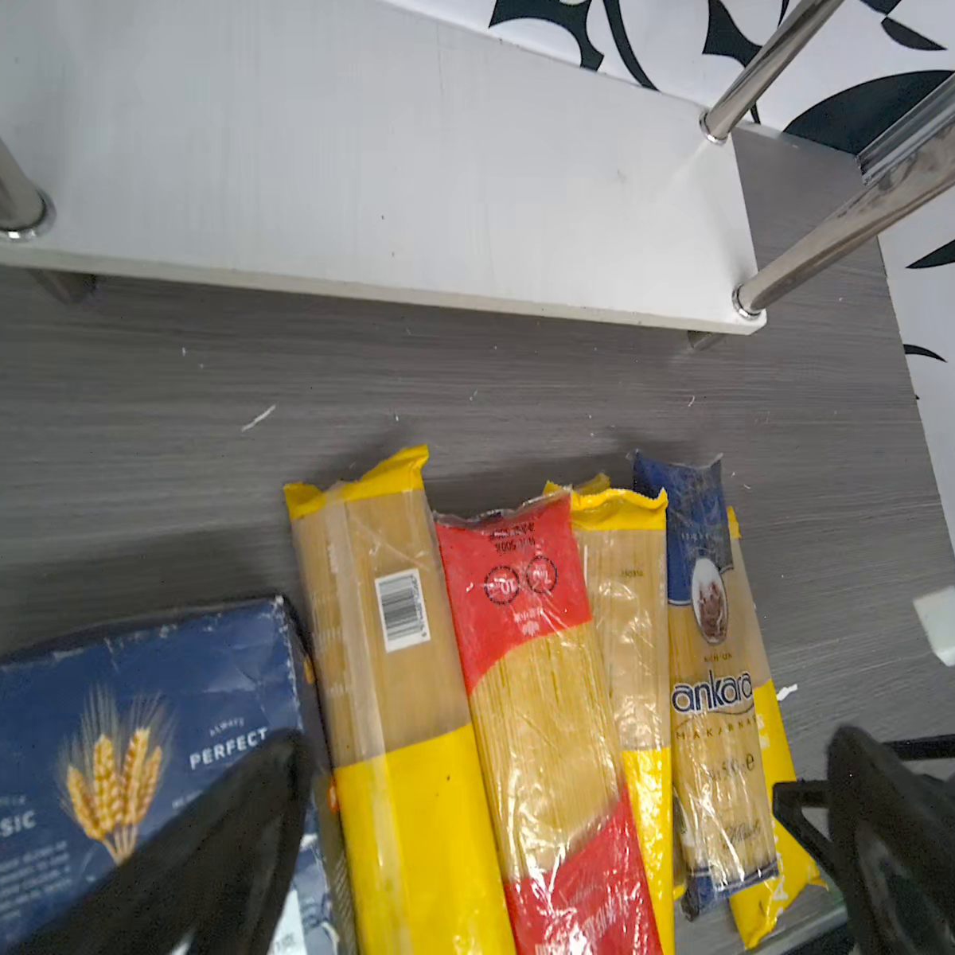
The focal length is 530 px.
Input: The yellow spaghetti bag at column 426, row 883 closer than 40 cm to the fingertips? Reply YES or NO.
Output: YES
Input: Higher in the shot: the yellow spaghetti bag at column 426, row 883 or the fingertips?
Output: the fingertips
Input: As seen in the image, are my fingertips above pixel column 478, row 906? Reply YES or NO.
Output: YES
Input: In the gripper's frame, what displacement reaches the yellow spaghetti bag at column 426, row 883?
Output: 6.4 cm to the left, 20.5 cm down, 8.4 cm forward
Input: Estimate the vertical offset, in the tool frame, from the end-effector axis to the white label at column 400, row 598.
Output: 11.4 cm down
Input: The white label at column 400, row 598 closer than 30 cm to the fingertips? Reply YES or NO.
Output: YES
